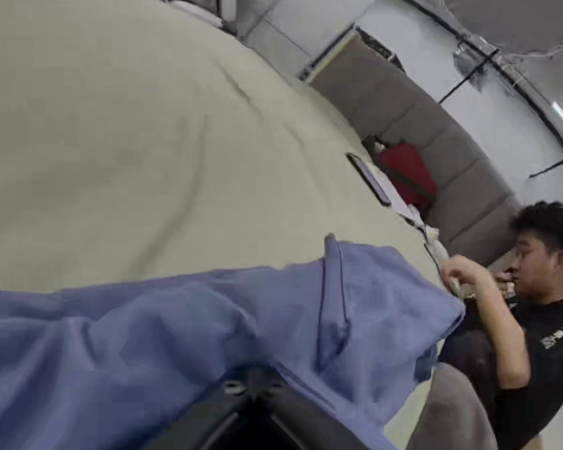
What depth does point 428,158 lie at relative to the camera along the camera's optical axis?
0.96 m

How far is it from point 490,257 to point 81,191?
1097mm

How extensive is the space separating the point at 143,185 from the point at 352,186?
433 millimetres

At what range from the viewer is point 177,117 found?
241 millimetres

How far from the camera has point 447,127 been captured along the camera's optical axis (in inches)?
36.04

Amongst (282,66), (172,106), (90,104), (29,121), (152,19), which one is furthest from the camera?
(282,66)

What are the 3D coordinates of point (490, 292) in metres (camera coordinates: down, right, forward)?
(0.146, 0.492, 0.537)

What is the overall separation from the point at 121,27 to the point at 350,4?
2918mm

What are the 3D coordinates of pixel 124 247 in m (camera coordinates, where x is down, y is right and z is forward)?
(0.010, -0.073, 0.119)

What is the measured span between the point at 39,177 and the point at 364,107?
121.7 cm

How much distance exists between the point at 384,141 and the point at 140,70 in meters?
0.99

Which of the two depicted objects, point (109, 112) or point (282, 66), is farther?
point (282, 66)

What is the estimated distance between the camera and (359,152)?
88.0 centimetres

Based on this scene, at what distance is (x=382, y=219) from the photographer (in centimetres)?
55.0

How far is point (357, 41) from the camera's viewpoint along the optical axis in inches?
45.38

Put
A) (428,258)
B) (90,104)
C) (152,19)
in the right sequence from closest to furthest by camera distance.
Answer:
(90,104) < (152,19) < (428,258)

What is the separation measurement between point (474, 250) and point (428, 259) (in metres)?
0.33

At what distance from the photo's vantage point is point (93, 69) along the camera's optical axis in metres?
0.20

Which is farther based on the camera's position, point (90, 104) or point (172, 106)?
point (172, 106)

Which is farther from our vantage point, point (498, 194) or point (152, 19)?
point (498, 194)

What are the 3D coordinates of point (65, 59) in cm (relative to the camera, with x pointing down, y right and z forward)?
(-15.7, -19.1, 17.9)

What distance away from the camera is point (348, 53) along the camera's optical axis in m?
1.18

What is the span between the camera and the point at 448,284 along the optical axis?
25.88 inches
